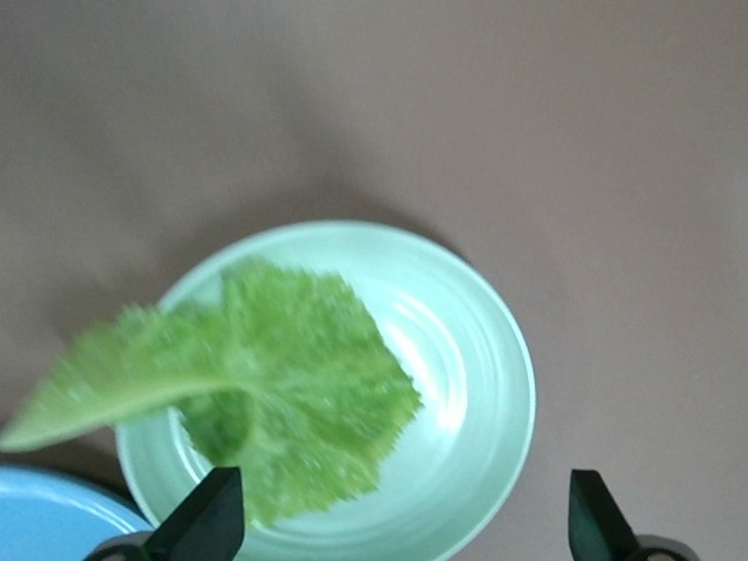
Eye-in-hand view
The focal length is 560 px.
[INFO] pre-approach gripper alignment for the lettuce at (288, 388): left 6 cm / up 1 cm
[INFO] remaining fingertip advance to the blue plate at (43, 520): 10 cm
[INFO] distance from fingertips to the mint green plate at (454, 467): 15 cm
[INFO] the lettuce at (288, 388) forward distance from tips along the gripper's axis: 10 cm
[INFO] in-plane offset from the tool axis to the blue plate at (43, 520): left 18 cm / down 6 cm
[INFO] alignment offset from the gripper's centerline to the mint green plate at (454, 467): right 2 cm / down 5 cm
